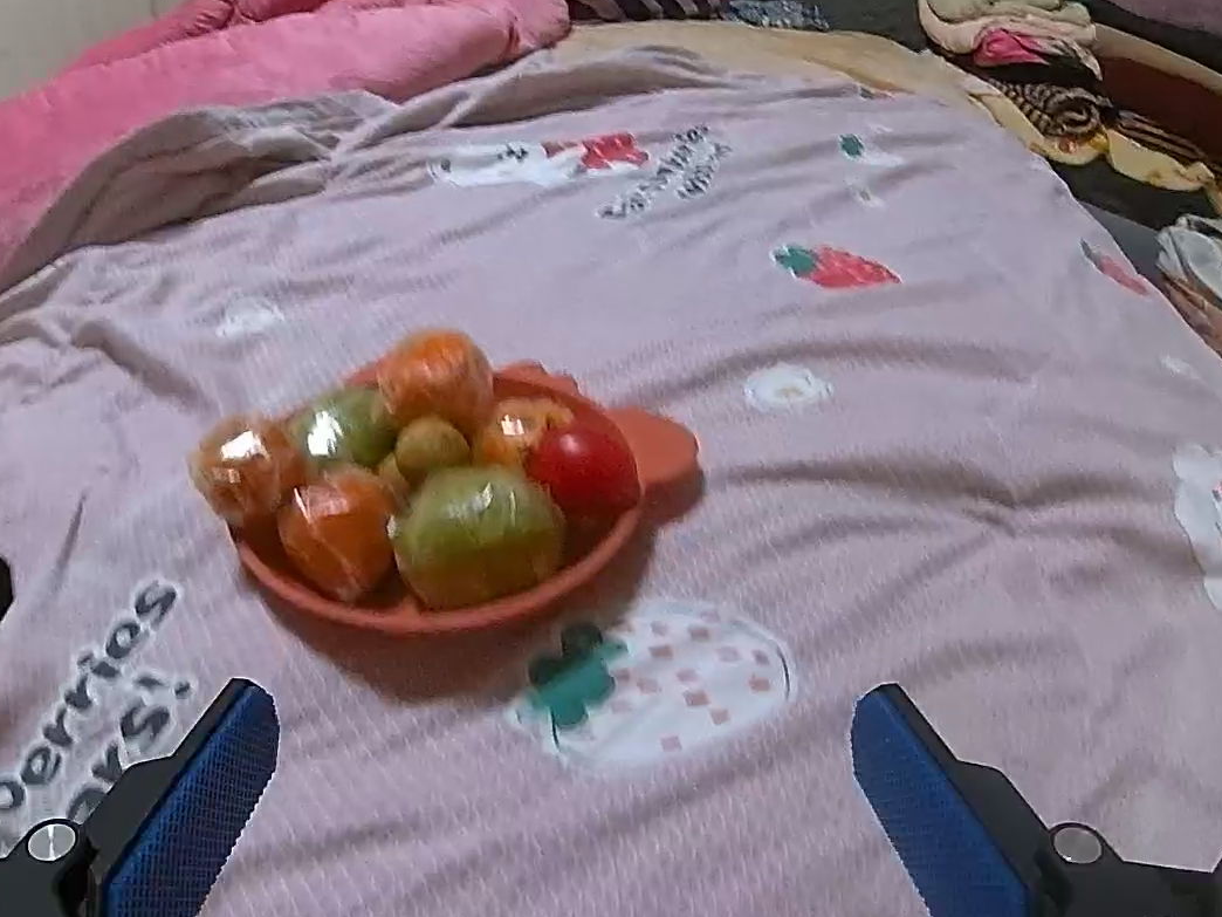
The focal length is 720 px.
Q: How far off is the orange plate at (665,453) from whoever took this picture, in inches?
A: approximately 9.5in
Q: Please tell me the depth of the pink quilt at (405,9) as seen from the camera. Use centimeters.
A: approximately 75.2cm
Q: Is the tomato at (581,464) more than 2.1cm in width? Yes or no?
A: yes
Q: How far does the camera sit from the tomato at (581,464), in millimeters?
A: approximately 213mm
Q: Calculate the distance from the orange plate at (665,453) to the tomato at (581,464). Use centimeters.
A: approximately 4.1cm
